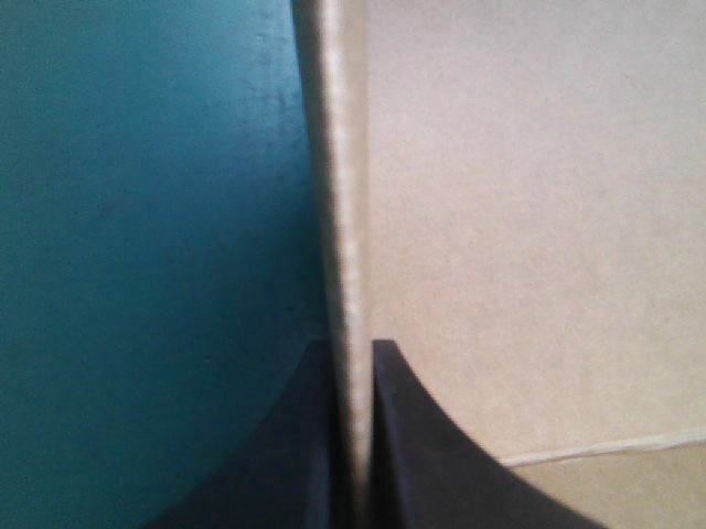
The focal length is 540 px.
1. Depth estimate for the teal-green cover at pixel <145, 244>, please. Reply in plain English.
Roughly 23.9cm from the viewpoint.
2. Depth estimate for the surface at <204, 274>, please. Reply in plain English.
Roughly 24.1cm from the viewpoint.
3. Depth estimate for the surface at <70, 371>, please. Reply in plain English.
Roughly 24.2cm from the viewpoint.
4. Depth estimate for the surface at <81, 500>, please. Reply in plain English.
Roughly 24.8cm from the viewpoint.
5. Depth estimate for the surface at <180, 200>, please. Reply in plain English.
Roughly 23.7cm from the viewpoint.
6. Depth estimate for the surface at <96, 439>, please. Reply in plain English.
Roughly 24.5cm from the viewpoint.
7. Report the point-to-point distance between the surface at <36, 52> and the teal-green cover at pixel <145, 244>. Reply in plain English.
Best guess: 9.0cm.
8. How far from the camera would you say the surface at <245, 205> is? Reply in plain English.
Maybe 23.9cm.
